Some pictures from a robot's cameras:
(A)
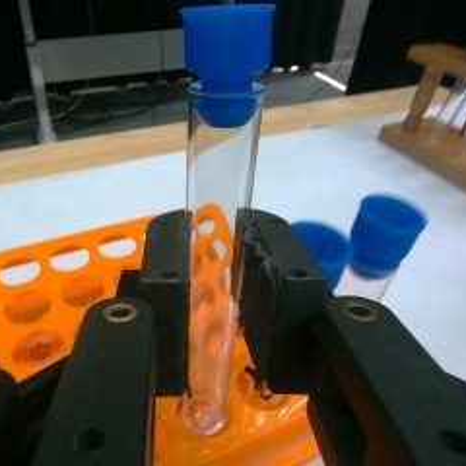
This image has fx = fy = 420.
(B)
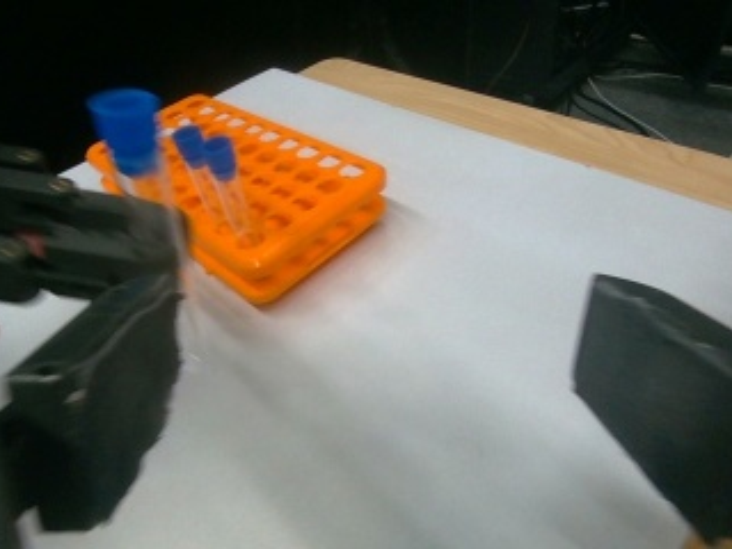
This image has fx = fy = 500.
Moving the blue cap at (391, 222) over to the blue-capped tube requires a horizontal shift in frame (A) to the left.
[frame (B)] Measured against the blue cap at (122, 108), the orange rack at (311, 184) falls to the right in the image.
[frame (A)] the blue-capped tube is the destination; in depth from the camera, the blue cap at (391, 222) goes closer
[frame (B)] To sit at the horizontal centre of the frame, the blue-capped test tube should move right.
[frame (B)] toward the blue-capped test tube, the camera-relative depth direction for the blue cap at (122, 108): farther
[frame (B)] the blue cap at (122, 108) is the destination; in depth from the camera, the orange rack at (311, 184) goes closer
